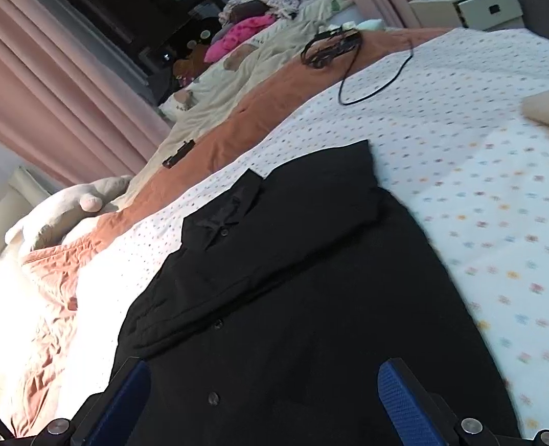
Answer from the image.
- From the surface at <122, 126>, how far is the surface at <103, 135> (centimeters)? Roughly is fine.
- Approximately 11 cm.
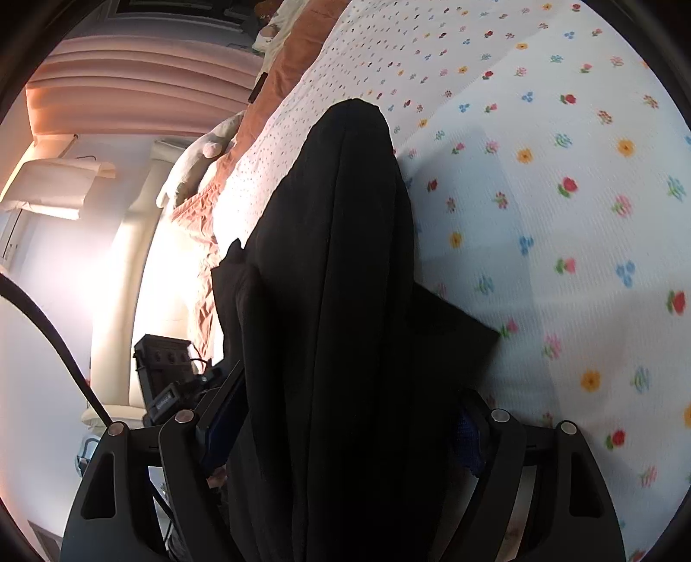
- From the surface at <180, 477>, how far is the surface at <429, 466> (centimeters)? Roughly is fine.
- Approximately 9 cm.
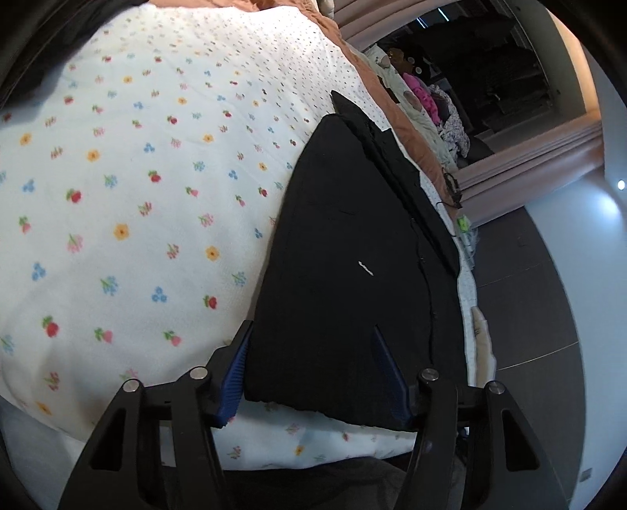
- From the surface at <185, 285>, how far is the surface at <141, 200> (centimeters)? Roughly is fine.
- Approximately 4 cm.
